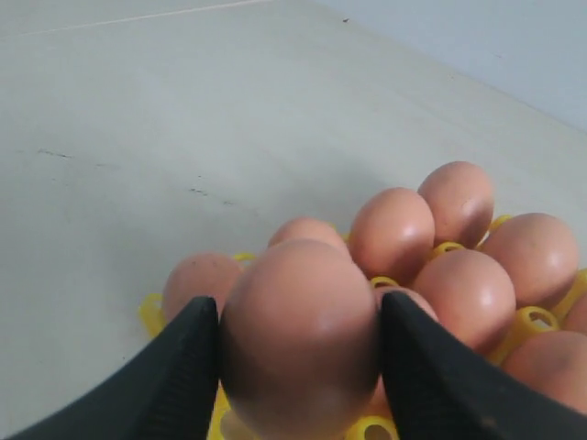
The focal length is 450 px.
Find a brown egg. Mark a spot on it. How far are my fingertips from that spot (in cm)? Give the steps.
Where the fingertips would meet: at (298, 328), depth ~ 12.0 cm
Brown egg: at (300, 320), depth ~ 9.5 cm
Forward = object depth - fingertip depth = 9.5 - 12.0 = -2.5 cm
Right of the fingertips ~ 0.0 cm
Down from the fingertips ~ -0.9 cm
Total distance = sqrt(forward**2 + right**2 + down**2) = sqrt((-2.5)**2 + 0.0**2 + (-0.9)**2) = 2.7 cm
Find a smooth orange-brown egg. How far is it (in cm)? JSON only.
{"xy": [465, 286], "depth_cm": 18.2}
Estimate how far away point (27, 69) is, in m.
0.455
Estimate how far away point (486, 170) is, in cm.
37.7
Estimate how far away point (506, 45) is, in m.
0.464
